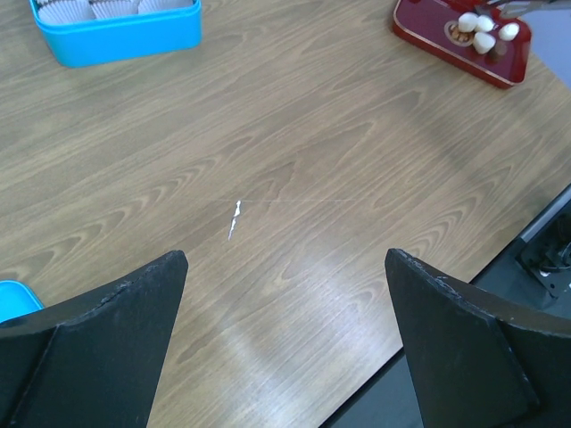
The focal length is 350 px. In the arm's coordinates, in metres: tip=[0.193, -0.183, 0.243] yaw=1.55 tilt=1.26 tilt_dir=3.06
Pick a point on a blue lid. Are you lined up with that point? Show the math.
Blue lid: pixel (19, 300)
Spot straight below the gripper: (244, 313)
Error right in the picture ~ -0.214 m
Error up in the picture ~ 0.008 m
Picture right, in the arm's axes = (cos(yaw), sin(yaw)) = (cos(1.55), sin(1.55)) = (0.021, 1.000)
Picture up, in the arm's axes = (-sin(yaw), cos(yaw)) = (-1.000, 0.021)
Move = error right * picture right + error up * picture up = -0.214 * (0.021, 1.000) + 0.008 * (-1.000, 0.021) = (-0.012, -0.214) m
New position = tip + move = (0.193, -0.183) + (-0.012, -0.214) = (0.181, -0.397) m
Length of the move = sqrt((-0.012)**2 + (-0.214)**2) = 0.214 m
Lined up (within 0.02 m)? 0.214 >= 0.02, so no
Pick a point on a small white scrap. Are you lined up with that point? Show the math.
Small white scrap: pixel (236, 211)
Spot straight below the gripper: (244, 313)
Error right in the picture ~ -0.012 m
Error up in the picture ~ 0.115 m
Picture right, in the arm's axes = (cos(yaw), sin(yaw)) = (cos(1.55), sin(1.55)) = (0.021, 1.000)
Picture up, in the arm's axes = (-sin(yaw), cos(yaw)) = (-1.000, 0.021)
Move = error right * picture right + error up * picture up = -0.012 * (0.021, 1.000) + 0.115 * (-1.000, 0.021) = (-0.115, -0.010) m
New position = tip + move = (0.193, -0.183) + (-0.115, -0.010) = (0.078, -0.193) m
Length of the move = sqrt((-0.115)**2 + (-0.010)**2) = 0.115 m
Lined up (within 0.02 m)? 0.115 >= 0.02, so no
